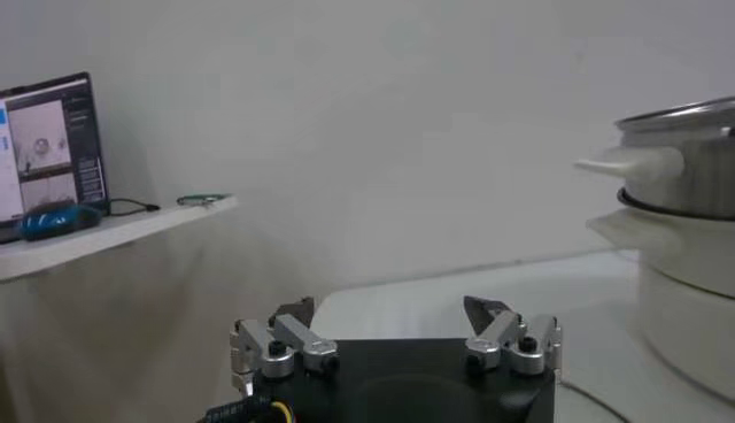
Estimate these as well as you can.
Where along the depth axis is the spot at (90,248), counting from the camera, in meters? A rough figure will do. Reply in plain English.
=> The spot at (90,248) is at a depth of 0.35 meters.
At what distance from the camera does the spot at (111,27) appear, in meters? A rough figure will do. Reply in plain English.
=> In camera coordinates, the spot at (111,27) has a depth of 0.71 meters.
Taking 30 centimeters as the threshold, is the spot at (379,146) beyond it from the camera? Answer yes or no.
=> Yes.
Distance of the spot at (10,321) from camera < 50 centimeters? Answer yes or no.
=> No.
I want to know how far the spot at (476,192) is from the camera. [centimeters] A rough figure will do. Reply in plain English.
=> The depth of the spot at (476,192) is 65 centimeters.
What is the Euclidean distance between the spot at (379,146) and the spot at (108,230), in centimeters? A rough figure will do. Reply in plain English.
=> The estimated distance from the spot at (108,230) to the spot at (379,146) is 42 centimeters.
